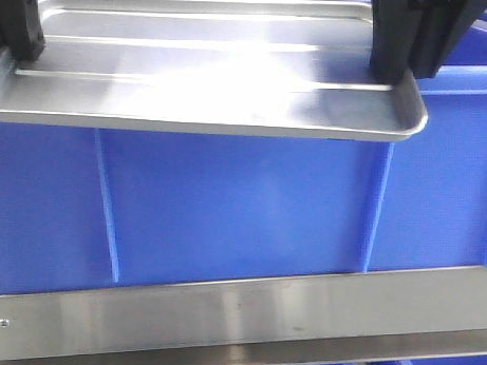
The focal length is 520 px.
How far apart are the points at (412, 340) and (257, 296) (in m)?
0.172
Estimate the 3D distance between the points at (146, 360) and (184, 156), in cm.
21.0
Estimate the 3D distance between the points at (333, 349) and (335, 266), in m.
0.105
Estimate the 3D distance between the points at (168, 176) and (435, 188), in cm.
19.6
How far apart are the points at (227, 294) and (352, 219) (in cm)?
11.3
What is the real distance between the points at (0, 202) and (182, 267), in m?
0.137
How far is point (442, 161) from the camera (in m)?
0.372
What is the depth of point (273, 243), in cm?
39.2
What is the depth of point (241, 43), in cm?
33.5
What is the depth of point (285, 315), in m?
0.431
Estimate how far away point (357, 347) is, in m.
0.482
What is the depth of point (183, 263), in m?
0.398
